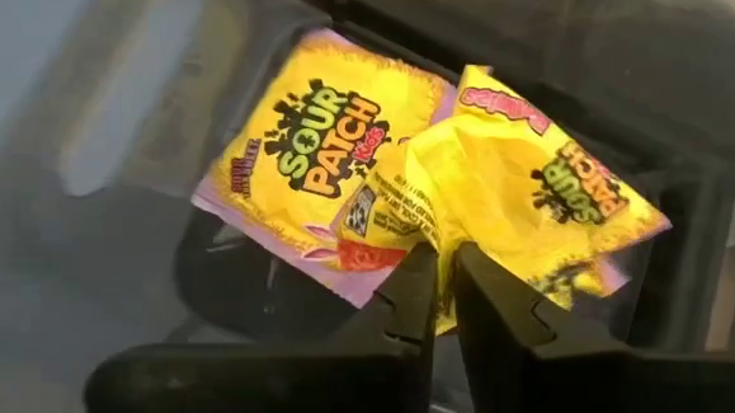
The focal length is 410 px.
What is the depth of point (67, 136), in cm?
13.5
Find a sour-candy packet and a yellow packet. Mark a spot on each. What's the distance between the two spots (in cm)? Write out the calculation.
Sour-candy packet: at (348, 102), depth ≈ 13.8 cm
Yellow packet: at (491, 182), depth ≈ 11.2 cm
Offset in the image plane ≈ 5.1 cm
Depth offset = 13.8 - 11.2 = 2.6 cm
Total distance = √(offset in the image plane² + depth offset²) = √(5.1² + 2.6²) = 5.7 cm
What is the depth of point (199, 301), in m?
0.14
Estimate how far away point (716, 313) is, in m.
0.17
